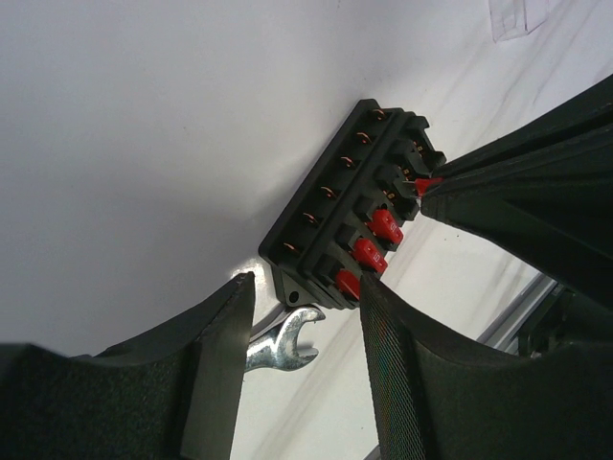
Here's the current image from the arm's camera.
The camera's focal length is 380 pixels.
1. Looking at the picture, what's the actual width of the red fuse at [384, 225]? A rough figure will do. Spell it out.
One centimetre.
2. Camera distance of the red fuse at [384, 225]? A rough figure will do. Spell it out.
Sixteen centimetres.
